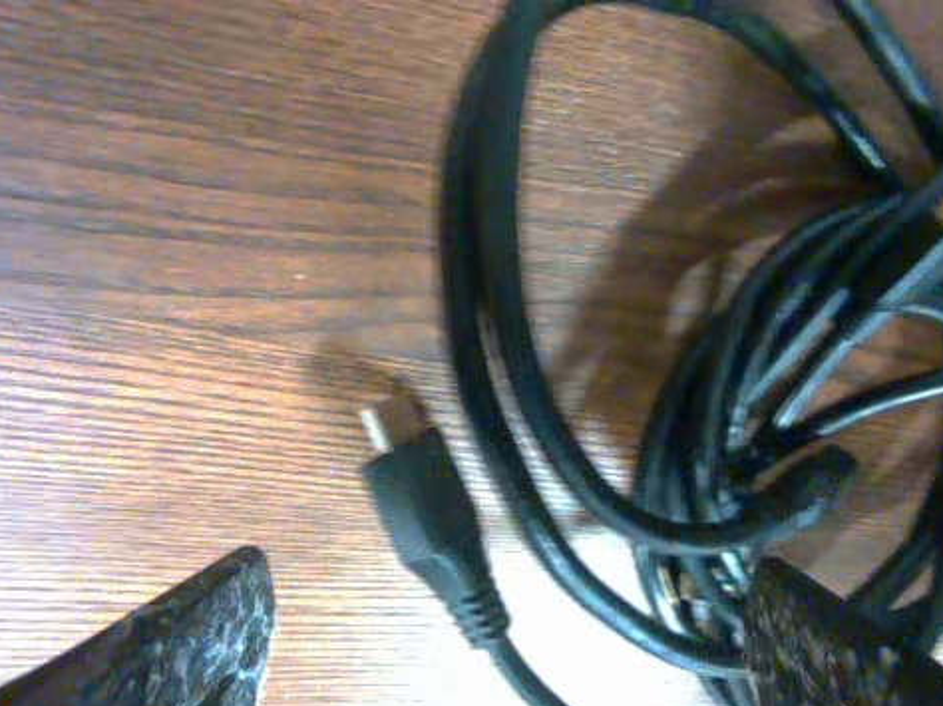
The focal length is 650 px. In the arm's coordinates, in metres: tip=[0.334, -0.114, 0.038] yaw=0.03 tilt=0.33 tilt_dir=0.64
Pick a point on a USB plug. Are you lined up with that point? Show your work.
USB plug: pixel (406, 462)
Going straight down, the gripper lands at: (464, 467)
Gap right in the image ≈ -0.012 m
Gap up in the image ≈ 0.003 m
Image right, in the arm's axes = (cos(yaw), sin(yaw)) = (cos(0.03), sin(0.03)) = (1.000, 0.030)
Image up, in the arm's axes = (-sin(yaw), cos(yaw)) = (-0.030, 1.000)
Move = gap right × image right + gap up × image up = -0.012 × (1.000, 0.030) + 0.003 × (-0.030, 1.000) = (-0.012, 0.003) m
New position = tip + move = (0.334, -0.114) + (-0.012, 0.003) = (0.322, -0.111) m
Distance to move = √((-0.012)² + 0.003²) = 0.012 m
Lined up (within 0.02 m)? 0.012 < 0.02, so yes
